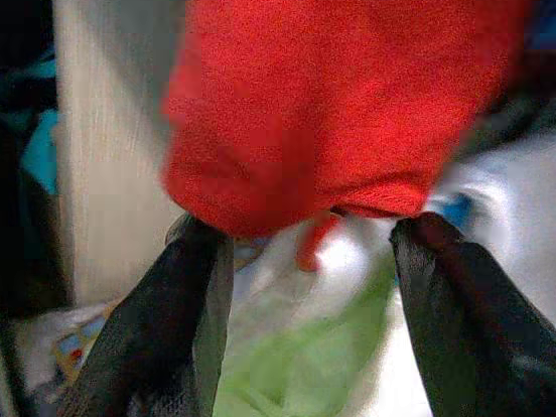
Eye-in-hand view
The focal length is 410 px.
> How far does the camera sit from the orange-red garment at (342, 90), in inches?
3.0
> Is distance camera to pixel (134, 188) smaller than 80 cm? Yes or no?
yes
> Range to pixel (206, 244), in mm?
74
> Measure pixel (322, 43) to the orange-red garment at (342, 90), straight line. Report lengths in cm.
1.0
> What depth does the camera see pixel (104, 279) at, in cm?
58.0
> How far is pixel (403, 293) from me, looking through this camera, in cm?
9.1
